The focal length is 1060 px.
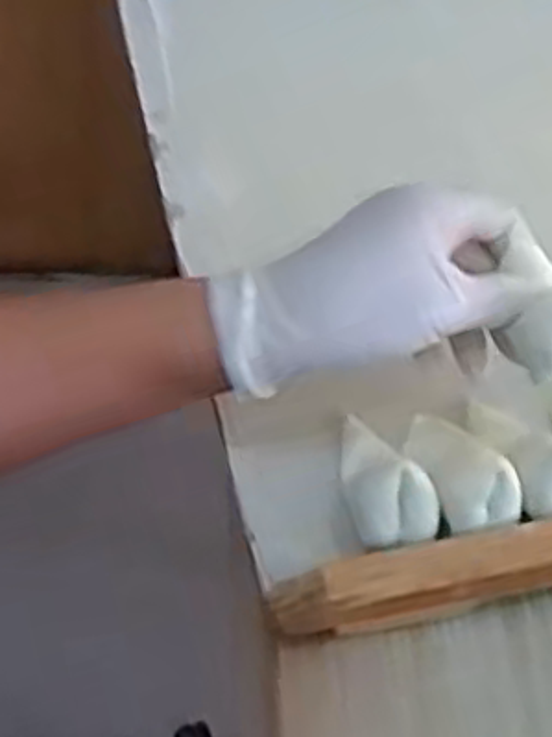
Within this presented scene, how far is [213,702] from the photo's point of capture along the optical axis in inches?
45.84

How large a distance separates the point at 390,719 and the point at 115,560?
0.820 m

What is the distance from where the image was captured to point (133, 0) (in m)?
0.596

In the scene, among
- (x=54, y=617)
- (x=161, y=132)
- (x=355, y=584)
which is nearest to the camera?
(x=355, y=584)

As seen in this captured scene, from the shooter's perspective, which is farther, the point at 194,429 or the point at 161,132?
the point at 194,429

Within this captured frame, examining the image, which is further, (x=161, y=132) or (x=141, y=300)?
(x=161, y=132)

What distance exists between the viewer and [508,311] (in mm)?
420

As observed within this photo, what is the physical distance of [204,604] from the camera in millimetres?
1192

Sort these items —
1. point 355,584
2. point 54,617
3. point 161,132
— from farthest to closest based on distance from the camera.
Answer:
point 54,617 → point 161,132 → point 355,584

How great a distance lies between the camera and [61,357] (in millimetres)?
404

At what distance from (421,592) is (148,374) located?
0.426 ft

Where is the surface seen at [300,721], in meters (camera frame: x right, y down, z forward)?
(0.008, 0.133, 0.428)

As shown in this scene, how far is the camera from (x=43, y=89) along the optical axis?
1102 millimetres

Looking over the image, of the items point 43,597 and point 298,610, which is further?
point 43,597

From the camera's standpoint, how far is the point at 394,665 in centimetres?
43.8

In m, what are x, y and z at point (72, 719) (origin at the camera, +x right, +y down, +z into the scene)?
(-0.215, 0.362, 1.152)

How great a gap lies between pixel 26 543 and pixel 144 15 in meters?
0.772

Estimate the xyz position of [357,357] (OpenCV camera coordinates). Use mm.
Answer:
(29, -5, 391)

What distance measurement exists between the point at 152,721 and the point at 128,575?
15.0 cm

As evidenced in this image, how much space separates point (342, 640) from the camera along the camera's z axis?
0.438m

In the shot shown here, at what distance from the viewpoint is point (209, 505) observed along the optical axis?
1222mm

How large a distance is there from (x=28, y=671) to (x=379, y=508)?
85.1 centimetres

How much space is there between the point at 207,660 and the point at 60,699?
16.0 centimetres
